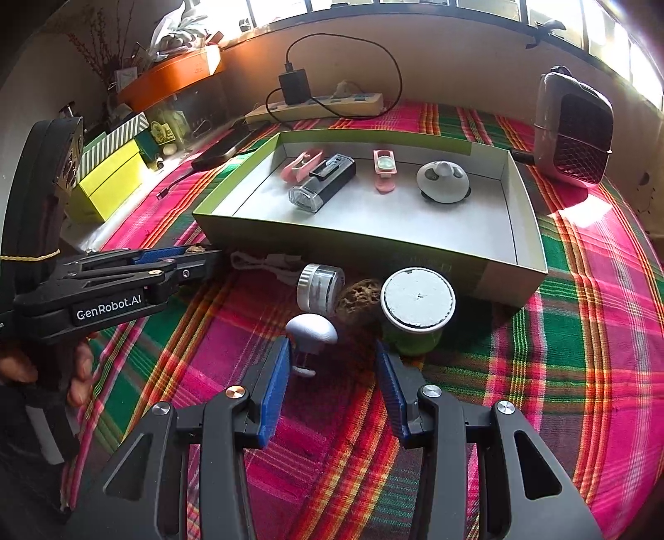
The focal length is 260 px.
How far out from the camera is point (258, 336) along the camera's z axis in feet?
0.471

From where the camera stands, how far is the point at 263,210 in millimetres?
215

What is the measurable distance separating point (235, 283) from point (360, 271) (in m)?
0.088

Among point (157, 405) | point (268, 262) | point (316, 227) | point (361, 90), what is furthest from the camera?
point (361, 90)

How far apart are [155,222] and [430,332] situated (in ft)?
1.044

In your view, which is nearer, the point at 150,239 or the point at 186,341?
the point at 186,341

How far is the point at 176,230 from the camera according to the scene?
0.766 feet

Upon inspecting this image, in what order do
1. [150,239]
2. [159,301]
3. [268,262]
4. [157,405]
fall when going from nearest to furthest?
[157,405], [159,301], [268,262], [150,239]

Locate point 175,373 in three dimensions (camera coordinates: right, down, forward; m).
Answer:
(-0.100, 0.061, 0.135)

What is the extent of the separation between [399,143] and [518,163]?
0.535 feet

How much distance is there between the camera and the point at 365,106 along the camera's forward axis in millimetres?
335

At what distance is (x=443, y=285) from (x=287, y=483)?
0.390 ft

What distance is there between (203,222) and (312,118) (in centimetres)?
31.3

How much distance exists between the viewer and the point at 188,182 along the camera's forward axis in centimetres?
30.0

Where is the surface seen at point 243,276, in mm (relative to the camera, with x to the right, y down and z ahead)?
(-61, -2, 174)

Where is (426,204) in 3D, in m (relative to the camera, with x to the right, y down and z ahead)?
(0.077, -0.059, 0.188)

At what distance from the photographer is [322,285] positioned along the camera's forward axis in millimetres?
126

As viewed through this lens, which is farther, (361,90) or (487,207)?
(361,90)

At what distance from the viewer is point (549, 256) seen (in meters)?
0.140

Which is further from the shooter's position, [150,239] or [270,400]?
[150,239]

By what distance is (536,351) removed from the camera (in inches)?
4.12

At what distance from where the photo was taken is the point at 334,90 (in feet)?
1.401

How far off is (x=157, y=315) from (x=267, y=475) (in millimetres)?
144
